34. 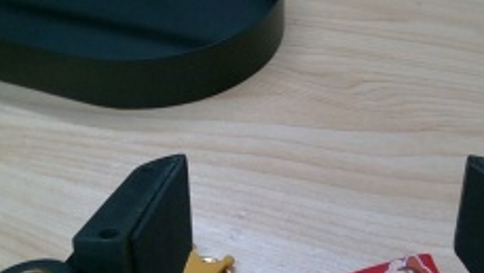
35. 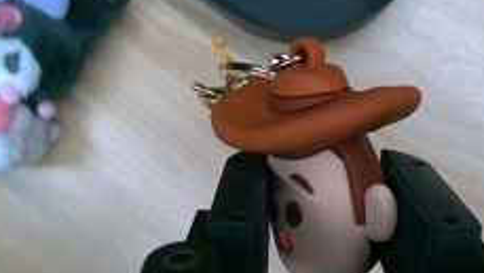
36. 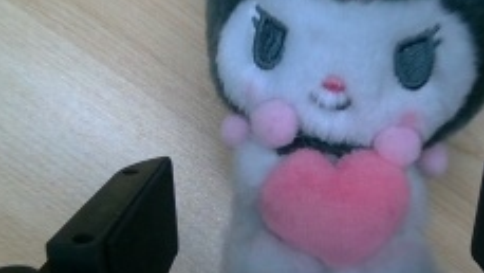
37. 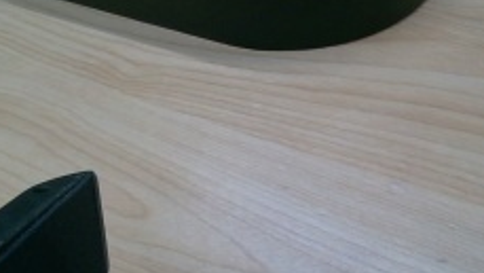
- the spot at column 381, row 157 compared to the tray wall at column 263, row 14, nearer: spot at column 381, row 157
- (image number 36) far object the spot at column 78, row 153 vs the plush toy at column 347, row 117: spot at column 78, row 153
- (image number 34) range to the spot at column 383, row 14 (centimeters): 29.4
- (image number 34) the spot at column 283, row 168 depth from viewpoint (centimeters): 20.5
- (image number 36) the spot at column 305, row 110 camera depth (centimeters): 9.8
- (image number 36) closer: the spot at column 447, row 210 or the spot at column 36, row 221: spot at column 447, row 210
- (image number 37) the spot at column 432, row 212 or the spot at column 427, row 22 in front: spot at column 432, row 212
